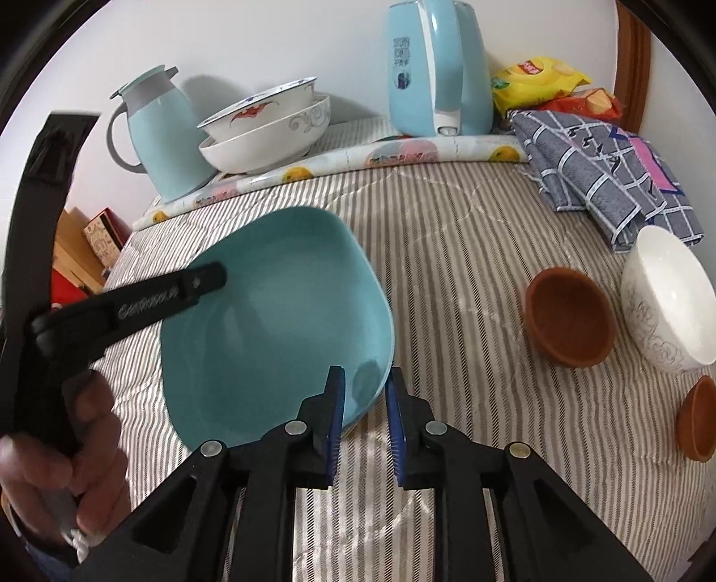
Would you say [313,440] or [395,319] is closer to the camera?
[313,440]

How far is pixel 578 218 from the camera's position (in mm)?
210

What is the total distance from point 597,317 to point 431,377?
0.125 metres

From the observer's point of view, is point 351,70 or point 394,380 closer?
point 394,380

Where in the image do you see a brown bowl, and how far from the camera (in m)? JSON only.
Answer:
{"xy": [568, 318], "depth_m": 0.153}

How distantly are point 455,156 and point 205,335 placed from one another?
299mm

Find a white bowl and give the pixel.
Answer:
(667,296)

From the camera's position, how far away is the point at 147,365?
0.681 feet

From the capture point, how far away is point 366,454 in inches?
5.74

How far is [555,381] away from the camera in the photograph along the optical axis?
5.68 inches

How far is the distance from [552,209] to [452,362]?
0.199m

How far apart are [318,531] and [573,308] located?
22.2 cm

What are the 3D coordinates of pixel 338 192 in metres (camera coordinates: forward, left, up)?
(0.279, 0.028, 0.121)

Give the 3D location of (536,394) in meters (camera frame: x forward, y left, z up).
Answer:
(0.143, -0.109, -0.057)

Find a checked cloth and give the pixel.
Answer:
(595, 175)

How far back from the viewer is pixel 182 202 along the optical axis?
322mm

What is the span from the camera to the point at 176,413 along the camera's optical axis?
0.137m

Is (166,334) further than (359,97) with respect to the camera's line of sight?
No

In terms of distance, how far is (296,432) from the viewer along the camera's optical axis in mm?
74

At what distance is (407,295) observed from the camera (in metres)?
0.198
